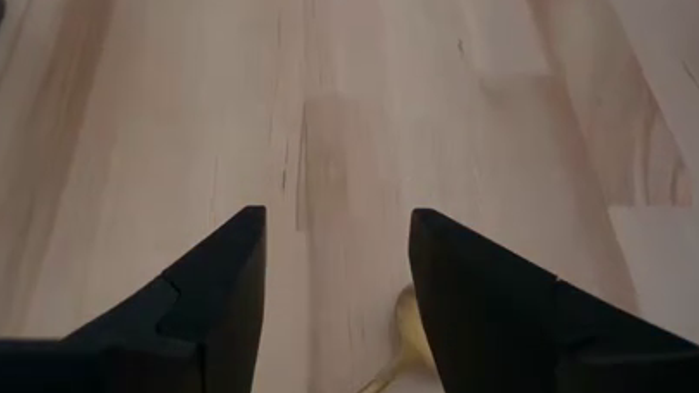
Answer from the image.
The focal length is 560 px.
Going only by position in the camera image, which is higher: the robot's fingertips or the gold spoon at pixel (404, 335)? the robot's fingertips
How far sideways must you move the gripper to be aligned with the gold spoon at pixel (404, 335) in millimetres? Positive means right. 32
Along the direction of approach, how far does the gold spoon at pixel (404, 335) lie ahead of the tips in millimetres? 81
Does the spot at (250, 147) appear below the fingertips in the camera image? no
